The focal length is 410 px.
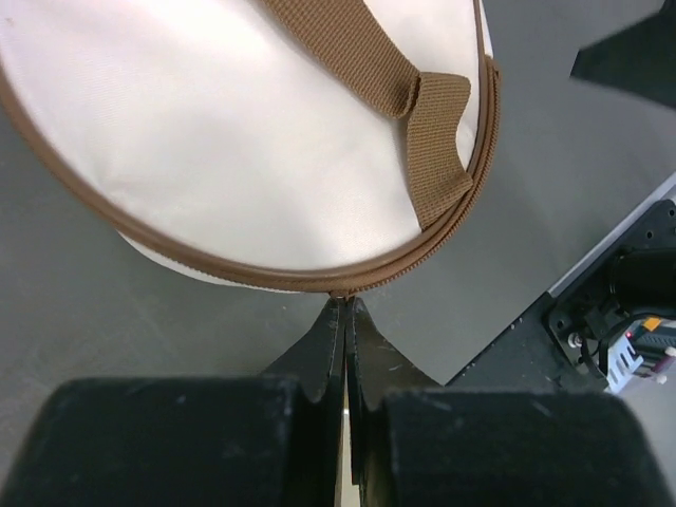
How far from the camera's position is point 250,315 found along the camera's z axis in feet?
0.940

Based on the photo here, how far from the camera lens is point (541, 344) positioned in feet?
1.204

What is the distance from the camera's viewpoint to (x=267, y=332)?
0.290m

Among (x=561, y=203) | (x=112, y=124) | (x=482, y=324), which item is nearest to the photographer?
(x=112, y=124)

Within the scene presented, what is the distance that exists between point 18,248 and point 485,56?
10.71 inches

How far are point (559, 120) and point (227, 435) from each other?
1.409 feet

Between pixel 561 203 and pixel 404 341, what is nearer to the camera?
pixel 404 341

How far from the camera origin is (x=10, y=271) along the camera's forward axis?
0.241 meters

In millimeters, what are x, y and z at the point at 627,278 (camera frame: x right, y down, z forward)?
(254, 22, 364)

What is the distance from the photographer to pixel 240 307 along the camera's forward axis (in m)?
0.284

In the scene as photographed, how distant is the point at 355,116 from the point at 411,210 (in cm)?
3.7

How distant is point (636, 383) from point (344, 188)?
0.423 m

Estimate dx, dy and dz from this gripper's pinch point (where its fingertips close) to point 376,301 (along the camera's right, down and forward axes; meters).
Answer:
(0.024, 0.017, 0.168)

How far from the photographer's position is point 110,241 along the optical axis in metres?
0.259

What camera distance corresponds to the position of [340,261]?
0.132 m

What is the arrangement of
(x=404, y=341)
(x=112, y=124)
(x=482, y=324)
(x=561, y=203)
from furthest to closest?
(x=561, y=203), (x=482, y=324), (x=404, y=341), (x=112, y=124)

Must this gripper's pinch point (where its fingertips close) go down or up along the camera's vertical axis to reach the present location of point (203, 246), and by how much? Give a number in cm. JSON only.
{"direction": "up", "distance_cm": 2.1}

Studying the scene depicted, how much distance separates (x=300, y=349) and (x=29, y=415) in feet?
0.796

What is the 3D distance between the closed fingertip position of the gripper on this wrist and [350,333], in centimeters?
4.3

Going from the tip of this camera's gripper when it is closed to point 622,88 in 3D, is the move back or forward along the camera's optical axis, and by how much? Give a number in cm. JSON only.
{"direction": "forward", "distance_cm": 3.8}

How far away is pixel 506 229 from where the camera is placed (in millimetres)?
358

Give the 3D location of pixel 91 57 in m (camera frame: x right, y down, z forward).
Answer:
(-0.070, -0.054, 0.113)

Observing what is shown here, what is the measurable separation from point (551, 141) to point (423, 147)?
0.294m

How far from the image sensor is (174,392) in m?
0.034

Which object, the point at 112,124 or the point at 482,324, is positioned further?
the point at 482,324

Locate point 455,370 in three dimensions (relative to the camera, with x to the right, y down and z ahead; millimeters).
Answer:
(93, 96, 340)

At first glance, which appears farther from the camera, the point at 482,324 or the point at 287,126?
the point at 482,324
